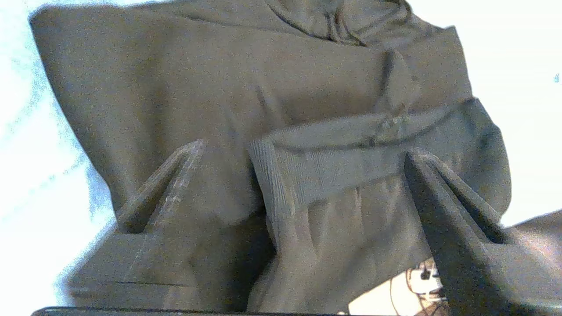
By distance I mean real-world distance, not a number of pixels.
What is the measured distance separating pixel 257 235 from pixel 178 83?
0.15 m

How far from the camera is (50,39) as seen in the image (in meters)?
0.21

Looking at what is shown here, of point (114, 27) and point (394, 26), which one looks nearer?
point (114, 27)

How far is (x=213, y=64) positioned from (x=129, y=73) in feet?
0.24

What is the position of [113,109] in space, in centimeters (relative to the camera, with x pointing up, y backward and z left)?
(3.9, -21.2, 12.5)

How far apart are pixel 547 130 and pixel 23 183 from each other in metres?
0.90

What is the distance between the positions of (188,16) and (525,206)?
76.5 cm

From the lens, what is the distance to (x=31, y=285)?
214 millimetres

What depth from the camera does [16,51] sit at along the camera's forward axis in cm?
21.5

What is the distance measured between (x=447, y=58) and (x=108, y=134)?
45.8 cm

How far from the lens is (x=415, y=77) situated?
1.292ft

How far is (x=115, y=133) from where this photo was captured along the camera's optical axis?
0.21 metres

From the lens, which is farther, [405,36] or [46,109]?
[405,36]

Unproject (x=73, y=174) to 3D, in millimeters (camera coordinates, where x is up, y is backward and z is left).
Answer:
(-10, -223, 164)

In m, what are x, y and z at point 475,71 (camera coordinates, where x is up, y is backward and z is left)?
(0.152, -0.482, -0.329)

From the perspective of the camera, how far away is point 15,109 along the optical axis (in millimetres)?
211

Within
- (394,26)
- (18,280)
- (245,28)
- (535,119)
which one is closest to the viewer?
(18,280)

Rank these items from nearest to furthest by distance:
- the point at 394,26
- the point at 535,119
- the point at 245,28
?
the point at 245,28 → the point at 394,26 → the point at 535,119

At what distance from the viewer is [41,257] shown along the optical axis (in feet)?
0.70

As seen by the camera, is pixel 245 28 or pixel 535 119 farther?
pixel 535 119

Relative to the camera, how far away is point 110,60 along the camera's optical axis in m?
0.22

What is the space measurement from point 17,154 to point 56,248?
2.97 inches

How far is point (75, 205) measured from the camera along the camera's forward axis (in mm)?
223
